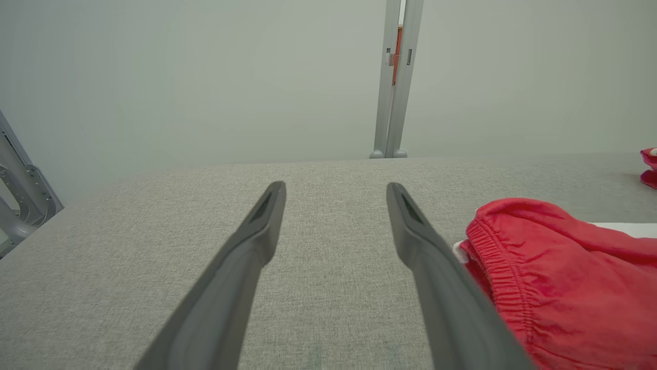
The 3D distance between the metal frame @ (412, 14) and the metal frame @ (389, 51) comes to 3.4 in.
